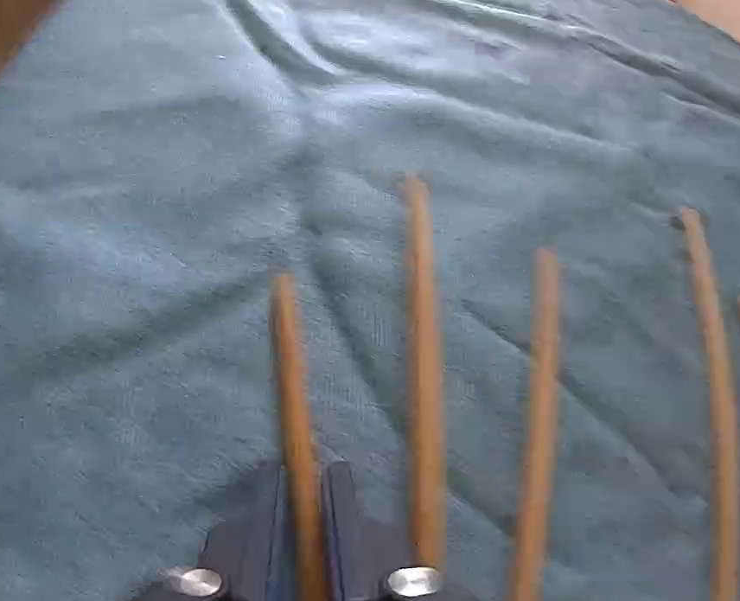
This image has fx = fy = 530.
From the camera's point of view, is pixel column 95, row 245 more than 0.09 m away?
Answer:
Yep.
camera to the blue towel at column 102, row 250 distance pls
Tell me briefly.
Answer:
Approximately 0.147 m.
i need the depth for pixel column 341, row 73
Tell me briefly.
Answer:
The depth is 0.217 m.
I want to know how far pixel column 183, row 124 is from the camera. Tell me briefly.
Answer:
About 0.182 m from the camera.
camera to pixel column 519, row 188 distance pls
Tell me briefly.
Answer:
The camera is 0.200 m from pixel column 519, row 188.
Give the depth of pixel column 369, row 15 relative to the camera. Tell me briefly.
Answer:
Its depth is about 0.253 m.
